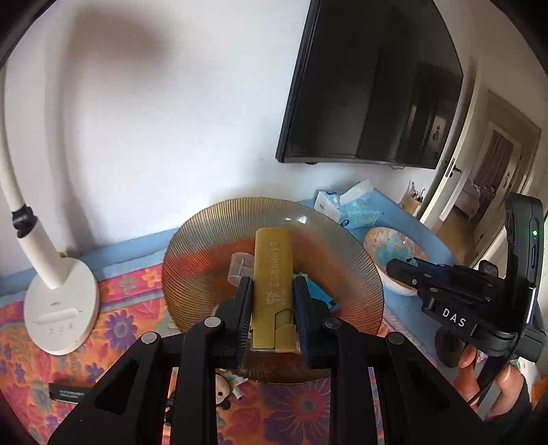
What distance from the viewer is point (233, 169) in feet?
1.16

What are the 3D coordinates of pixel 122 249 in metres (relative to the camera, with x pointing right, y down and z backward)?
(-0.248, 0.034, -0.286)

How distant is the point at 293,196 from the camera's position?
482 millimetres

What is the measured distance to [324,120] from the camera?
0.845ft

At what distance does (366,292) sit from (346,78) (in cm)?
29.6

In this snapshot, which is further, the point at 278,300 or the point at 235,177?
the point at 235,177

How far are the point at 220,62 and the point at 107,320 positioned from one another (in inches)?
14.77

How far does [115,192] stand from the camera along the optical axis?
0.820ft

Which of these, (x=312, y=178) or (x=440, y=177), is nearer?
(x=312, y=178)

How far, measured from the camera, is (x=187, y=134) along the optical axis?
268 mm

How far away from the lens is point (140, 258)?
0.896ft

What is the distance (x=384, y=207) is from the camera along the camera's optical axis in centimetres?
47.7

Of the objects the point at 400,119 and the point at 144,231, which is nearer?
the point at 144,231

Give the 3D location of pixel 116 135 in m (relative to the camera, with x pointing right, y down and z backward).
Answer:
(-0.206, -0.125, -0.203)

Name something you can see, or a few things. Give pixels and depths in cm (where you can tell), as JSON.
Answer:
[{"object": "gold lighter", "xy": [273, 284], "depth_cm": 11.8}, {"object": "amber bowl", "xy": [192, 253], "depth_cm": 26.1}, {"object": "lamp", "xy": [62, 308]}]

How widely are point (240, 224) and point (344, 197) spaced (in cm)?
22.3

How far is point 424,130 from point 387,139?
0.791 feet

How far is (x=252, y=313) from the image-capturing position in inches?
4.29
